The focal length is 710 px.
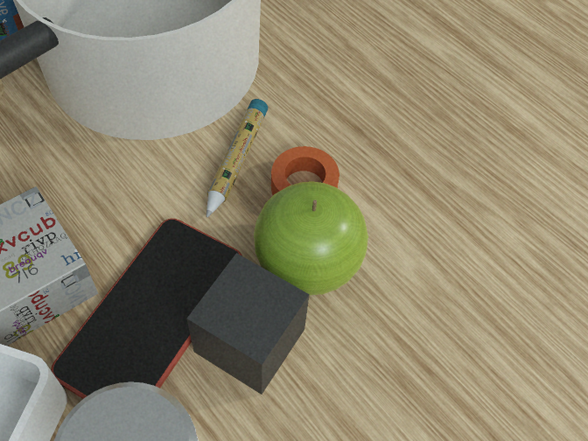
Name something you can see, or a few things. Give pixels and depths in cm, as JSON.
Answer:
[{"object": "phone", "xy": [144, 312], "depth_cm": 50.0}, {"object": "block", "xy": [248, 322], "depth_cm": 44.7}, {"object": "box", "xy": [10, 269], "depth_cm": 47.0}, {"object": "marker", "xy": [235, 155], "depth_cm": 56.7}]

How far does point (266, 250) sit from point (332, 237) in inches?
1.83

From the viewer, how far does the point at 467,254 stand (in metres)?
0.546

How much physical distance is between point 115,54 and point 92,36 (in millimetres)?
20

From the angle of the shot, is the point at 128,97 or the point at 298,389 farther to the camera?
the point at 128,97

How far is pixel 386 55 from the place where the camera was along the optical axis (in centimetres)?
65.5

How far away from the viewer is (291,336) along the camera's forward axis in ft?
1.560

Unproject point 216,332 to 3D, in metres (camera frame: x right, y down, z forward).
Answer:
(-0.048, 0.070, 0.443)

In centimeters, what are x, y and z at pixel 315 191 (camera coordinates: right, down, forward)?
(1.4, -2.0, 48.4)

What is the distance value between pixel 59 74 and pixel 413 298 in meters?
0.322

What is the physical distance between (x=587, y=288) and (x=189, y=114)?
0.334 meters

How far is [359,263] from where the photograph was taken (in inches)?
19.26

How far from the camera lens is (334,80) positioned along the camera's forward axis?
63.6 cm

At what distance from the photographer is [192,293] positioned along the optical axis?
50.9 centimetres

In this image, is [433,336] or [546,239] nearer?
[433,336]

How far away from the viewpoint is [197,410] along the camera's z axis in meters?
0.473

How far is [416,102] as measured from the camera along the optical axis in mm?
625
